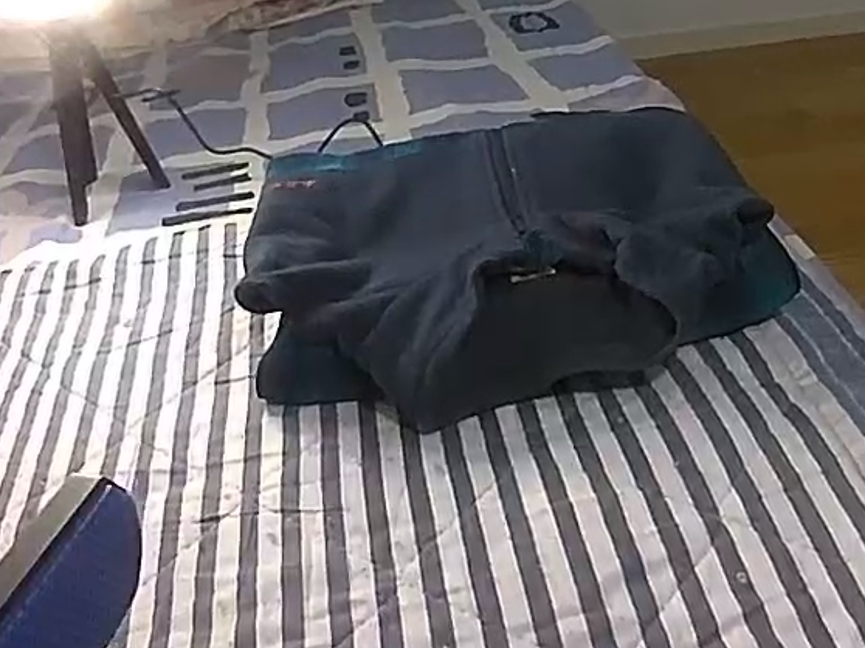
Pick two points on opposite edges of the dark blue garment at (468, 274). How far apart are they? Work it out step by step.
Real span ≈ 29.6 cm
Opposite edges: (252, 310), (768, 226)
Span in the image = √((768 - 252)² + (310 - 226)²) = 523 px
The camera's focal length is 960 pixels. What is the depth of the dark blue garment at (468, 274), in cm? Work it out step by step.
Depth = focal length × real span / span in the image = 960 × 29.6 / 523 = 54.3 cm
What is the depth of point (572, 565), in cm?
39.1
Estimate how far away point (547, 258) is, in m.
0.506
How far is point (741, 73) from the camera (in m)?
1.713
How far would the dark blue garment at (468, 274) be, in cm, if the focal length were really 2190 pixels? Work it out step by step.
Depth = focal length × real span / span in the image = 2190 × 29.6 / 523 = 123.9 cm
